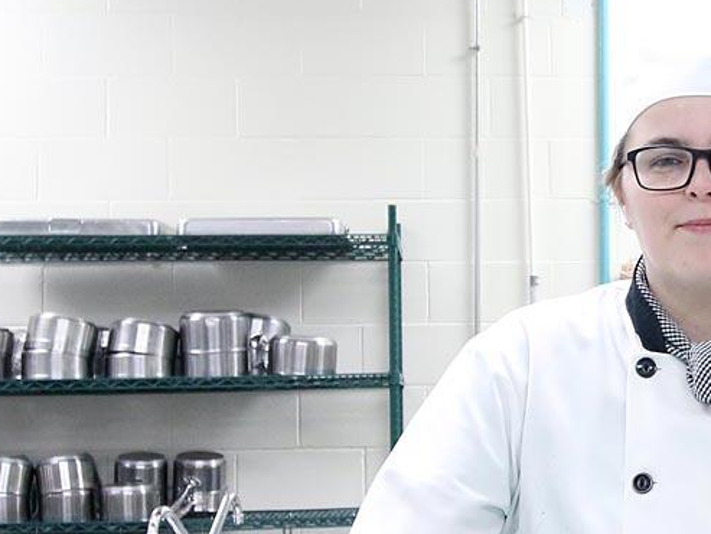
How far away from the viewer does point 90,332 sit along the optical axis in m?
4.78

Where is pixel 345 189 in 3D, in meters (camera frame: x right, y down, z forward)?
(-0.02, -0.22, 5.04)

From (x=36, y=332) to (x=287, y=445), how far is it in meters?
0.77

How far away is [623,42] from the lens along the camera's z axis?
4956 millimetres

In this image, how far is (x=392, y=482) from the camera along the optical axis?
5.39 ft

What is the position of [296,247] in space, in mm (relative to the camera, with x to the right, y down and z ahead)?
(-151, -50, 4759)

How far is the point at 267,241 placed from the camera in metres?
4.66

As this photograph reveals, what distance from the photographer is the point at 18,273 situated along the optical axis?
514 centimetres

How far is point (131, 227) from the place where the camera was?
4.63 m

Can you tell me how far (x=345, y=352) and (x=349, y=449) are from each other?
11.1 inches

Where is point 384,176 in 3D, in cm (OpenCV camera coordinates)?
(9, -26, 504)

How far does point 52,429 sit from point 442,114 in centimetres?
144

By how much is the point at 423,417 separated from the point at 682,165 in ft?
1.19

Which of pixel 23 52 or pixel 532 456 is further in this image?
pixel 23 52

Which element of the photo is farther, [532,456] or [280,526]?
[280,526]

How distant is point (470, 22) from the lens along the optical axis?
504cm

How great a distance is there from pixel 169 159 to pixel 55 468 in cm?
98

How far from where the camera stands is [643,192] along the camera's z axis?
1631 millimetres

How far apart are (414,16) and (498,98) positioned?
0.34m

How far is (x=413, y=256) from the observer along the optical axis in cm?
500
